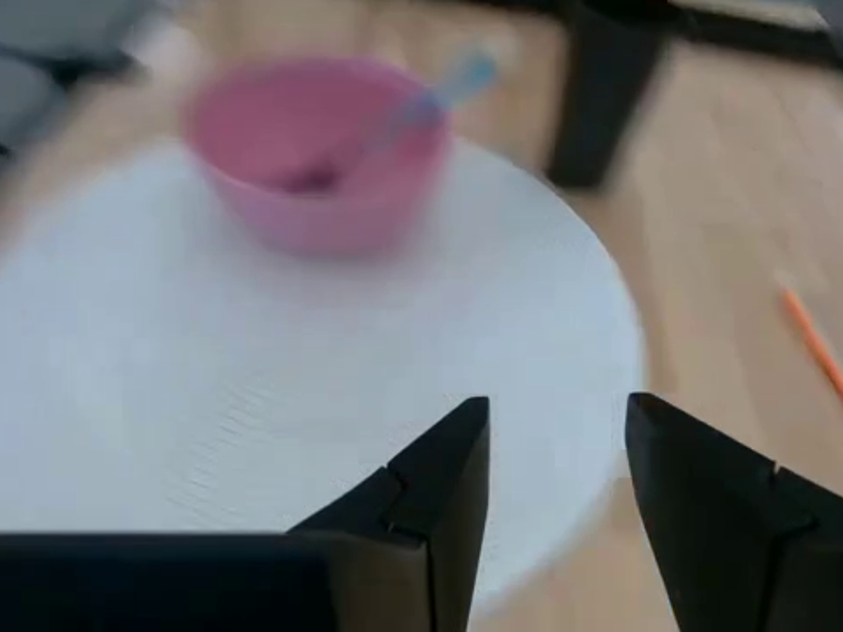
Query: If you faced the camera, which of your ears, right or left, would be farther from the black cup at (626, 37)?
Result: Right
Query: Which direction, left or right, would the black cup at (626, 37) travel in this view if relocated to the gripper's other side?
Result: Left
Query: Which side of the bowl at (274, 116) do I nudge, right or left, so it ends up farther from the middle of the image?
Result: Right
